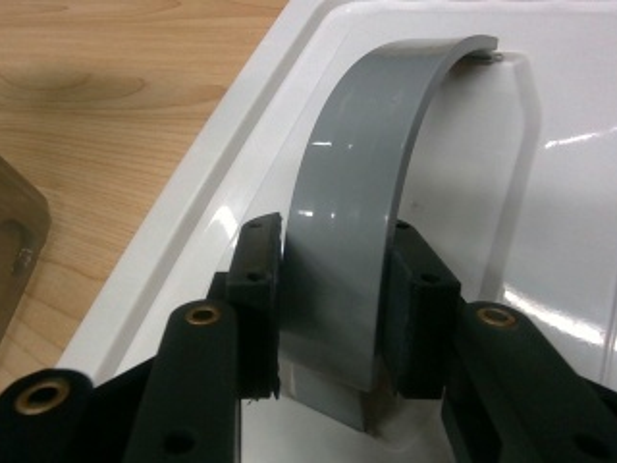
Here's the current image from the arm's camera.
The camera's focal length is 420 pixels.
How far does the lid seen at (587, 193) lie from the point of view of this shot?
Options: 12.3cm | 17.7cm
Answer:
12.3cm
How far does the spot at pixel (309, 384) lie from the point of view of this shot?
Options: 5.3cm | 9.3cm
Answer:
9.3cm
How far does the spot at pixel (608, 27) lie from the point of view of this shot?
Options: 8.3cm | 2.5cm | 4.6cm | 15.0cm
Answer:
15.0cm
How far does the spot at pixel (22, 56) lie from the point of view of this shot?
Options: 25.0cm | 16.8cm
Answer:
25.0cm
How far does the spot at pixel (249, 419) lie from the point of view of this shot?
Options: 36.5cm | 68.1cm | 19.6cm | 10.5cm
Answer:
10.5cm
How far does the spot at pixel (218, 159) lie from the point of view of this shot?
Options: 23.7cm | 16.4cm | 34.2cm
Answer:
16.4cm
